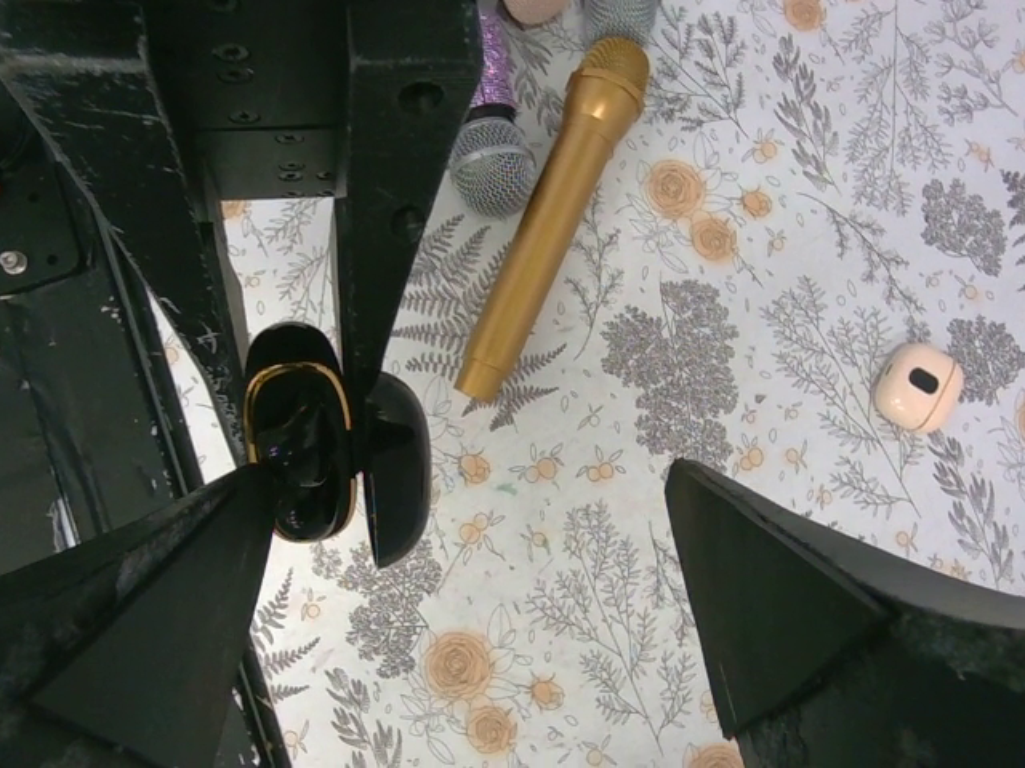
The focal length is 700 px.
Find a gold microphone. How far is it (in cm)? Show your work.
Pixel: (606, 87)
Opposite edges: (459, 389), (632, 42)
Span in pixels = sqrt((632 - 459)**2 + (389 - 42)**2) = 388 px
Physical span ~ 23.0 cm
Distance from the camera = focal length * physical span / span in pixels = 700 * 23.0 / 388 = 41.5 cm
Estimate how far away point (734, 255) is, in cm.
44.5
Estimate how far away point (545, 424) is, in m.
0.43
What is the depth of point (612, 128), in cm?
41.2
